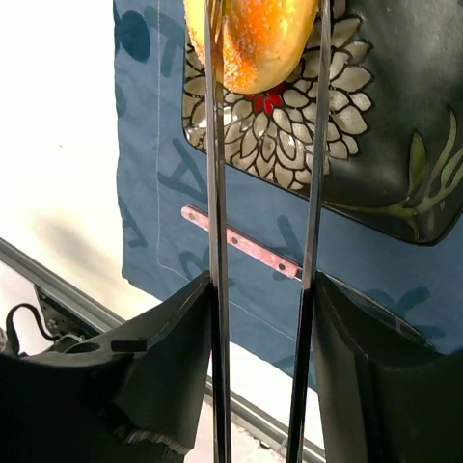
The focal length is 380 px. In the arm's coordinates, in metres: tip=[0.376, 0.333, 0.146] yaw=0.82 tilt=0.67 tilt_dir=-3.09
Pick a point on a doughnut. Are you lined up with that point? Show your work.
Doughnut: at (265, 33)
Spot straight below the gripper: (356, 200)
Offset right in the image ≈ -0.037 m
Offset up in the image ≈ 0.090 m
Image right, in the arm's axes = (cos(yaw), sin(yaw)) = (cos(0.82), sin(0.82)) = (0.682, 0.731)
Image up, in the arm's axes = (-sin(yaw), cos(yaw)) = (-0.731, 0.682)
Move = offset right × image right + offset up × image up = -0.037 × (0.682, 0.731) + 0.090 × (-0.731, 0.682) = (-0.091, 0.034) m
New position = tip + move = (0.376, 0.333) + (-0.091, 0.034) = (0.285, 0.367) m
Distance to move = √((-0.091)² + 0.034²) = 0.097 m
Lined up (within 0.02 m)? 0.097 ≥ 0.02, so no
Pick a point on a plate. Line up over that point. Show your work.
Plate: at (435, 76)
Spot straight below the gripper: (356, 200)
Offset right in the image ≈ 0.034 m
Offset up in the image ≈ 0.071 m
Image right, in the arm's axes = (cos(yaw), sin(yaw)) = (cos(0.82), sin(0.82)) = (0.682, 0.731)
Image up, in the arm's axes = (-sin(yaw), cos(yaw)) = (-0.731, 0.682)
Move = offset right × image right + offset up × image up = 0.034 × (0.682, 0.731) + 0.071 × (-0.731, 0.682) = (-0.029, 0.073) m
New position = tip + move = (0.376, 0.333) + (-0.029, 0.073) = (0.347, 0.406) m
Distance to move = √((-0.029)² + 0.073²) = 0.079 m
Lined up to begin with (within 0.02 m)? 0.079 ≥ 0.02, so no
